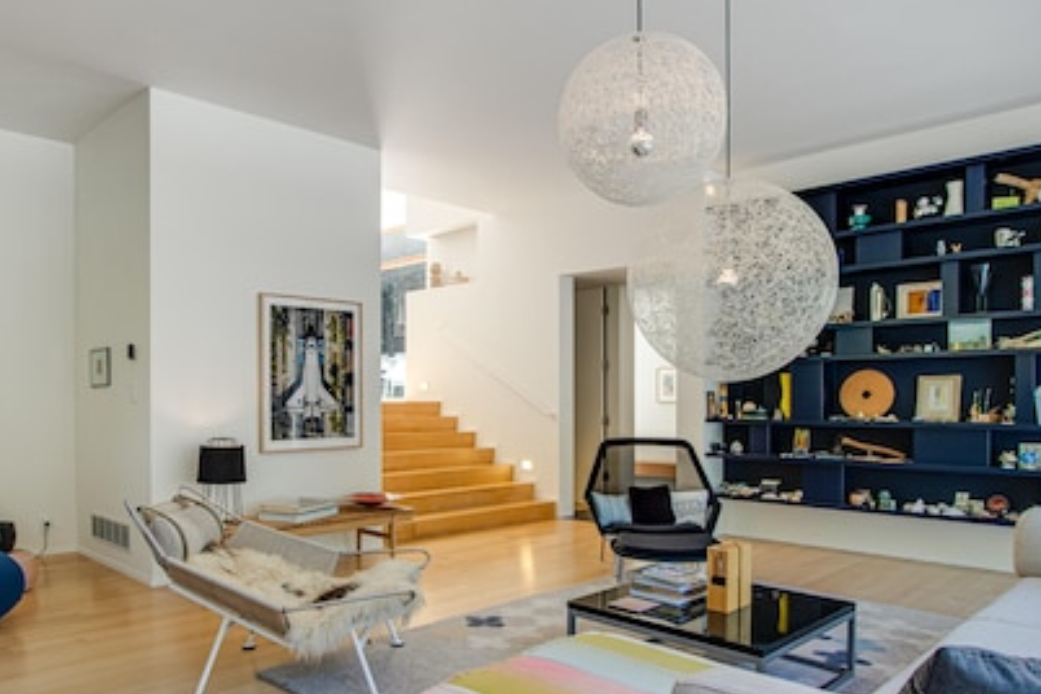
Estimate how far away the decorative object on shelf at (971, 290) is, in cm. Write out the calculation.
Edges: (974, 261), (974, 313)
True size: about 35.3 cm
Size in the image = 313 - 261 = 52 px
Focal length: about 790 px
Depth = focal length * true size / size in the image = 790 * 35.3 / 52 = 536.3 cm
